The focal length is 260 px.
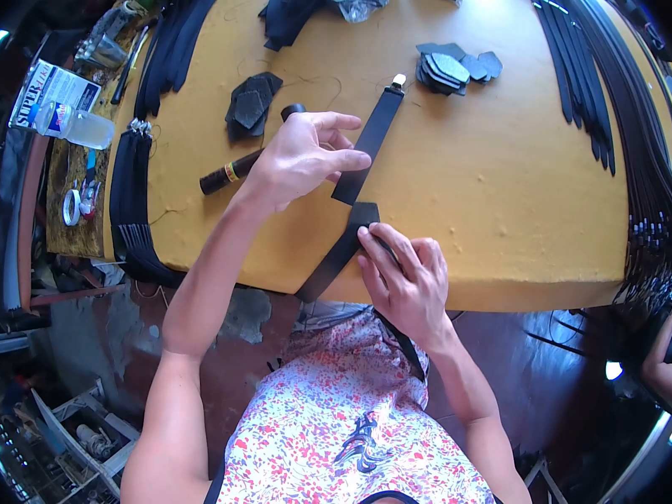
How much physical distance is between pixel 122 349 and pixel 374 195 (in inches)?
81.34

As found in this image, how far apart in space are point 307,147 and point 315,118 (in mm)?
33

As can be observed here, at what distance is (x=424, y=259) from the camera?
26.4cm

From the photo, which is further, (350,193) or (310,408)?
(310,408)

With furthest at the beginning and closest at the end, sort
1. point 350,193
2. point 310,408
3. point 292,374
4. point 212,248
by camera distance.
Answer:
point 292,374, point 310,408, point 350,193, point 212,248

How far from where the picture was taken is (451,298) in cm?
30.7

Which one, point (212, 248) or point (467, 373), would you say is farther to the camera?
point (467, 373)

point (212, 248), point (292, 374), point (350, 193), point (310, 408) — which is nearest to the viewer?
point (212, 248)

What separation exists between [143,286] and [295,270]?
1.393 meters

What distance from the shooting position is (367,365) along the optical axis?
40.9 centimetres

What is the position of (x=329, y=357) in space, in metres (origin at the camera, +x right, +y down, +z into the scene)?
(-0.010, 0.179, 0.413)

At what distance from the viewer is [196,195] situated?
0.316m

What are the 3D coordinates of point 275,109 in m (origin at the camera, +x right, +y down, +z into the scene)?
(-0.078, -0.185, 0.293)

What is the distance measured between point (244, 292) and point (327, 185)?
998 millimetres

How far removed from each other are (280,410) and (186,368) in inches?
4.88

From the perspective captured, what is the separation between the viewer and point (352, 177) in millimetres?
260

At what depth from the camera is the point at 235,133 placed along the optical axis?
0.298 metres

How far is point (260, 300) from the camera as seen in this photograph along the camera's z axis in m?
1.163

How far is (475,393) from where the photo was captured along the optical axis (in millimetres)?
303

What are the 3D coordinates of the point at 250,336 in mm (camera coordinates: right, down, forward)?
(-422, 417, 1183)

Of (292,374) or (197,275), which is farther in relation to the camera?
(292,374)

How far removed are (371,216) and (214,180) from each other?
0.201 meters

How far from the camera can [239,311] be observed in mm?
1175
